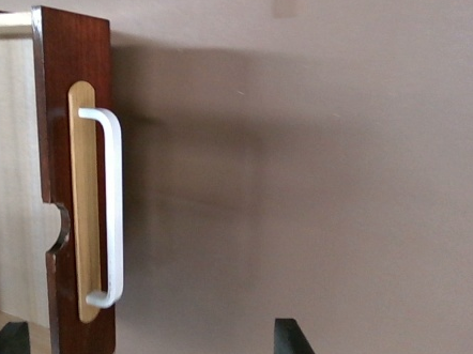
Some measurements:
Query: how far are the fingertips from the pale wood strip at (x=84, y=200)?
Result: 168 millimeters
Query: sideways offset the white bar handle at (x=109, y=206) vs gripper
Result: Left 40 millimeters
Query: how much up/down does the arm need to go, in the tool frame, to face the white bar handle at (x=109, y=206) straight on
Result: Up 1 millimeter
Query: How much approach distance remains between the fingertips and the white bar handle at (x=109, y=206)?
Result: 157 millimeters
